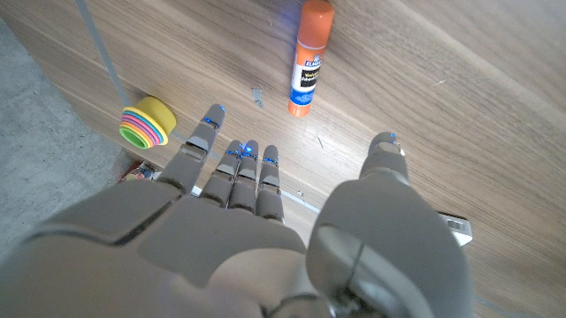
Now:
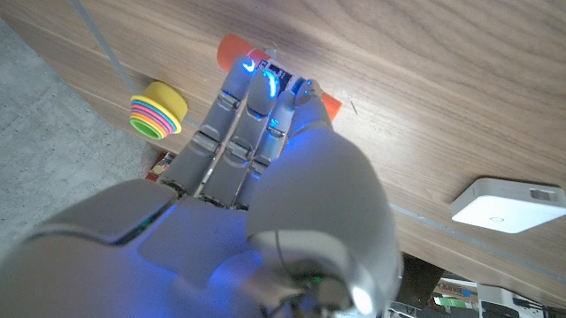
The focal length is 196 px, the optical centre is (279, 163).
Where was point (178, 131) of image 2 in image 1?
[164, 143]
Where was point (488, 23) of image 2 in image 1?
[405, 99]
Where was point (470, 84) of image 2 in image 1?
[399, 136]
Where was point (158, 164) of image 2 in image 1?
[132, 173]
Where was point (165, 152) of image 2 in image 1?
[141, 161]
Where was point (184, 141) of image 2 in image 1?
[167, 153]
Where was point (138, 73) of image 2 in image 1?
[134, 87]
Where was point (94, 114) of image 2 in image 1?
[73, 115]
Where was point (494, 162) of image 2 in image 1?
[423, 197]
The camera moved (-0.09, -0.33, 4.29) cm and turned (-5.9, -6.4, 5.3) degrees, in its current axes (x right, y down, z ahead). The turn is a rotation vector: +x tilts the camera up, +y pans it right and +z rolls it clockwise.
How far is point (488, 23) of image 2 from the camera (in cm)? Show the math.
Same point in image 1: (405, 99)
Lens distortion: small, but non-square pixels can throw off triangulation
Estimated depth: about 13.5 cm
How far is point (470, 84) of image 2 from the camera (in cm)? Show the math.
Same point in image 1: (399, 136)
Lens distortion: small
Corrected for the turn = (399, 136) rotated by (5.9, 6.4, -5.3) degrees = (430, 99)
Shift in x = 430 - 470 = -40 px
Pixels from centre = 430 - 279 = 151 px
Depth = (focal length * move right - pixels from centre * move ahead) / shift = (196 * (-0.09) - 151 * 4.29) / (-40) = (-17.64 - 647.79) / (-40) = -665.43 / (-40) = 16.6 cm
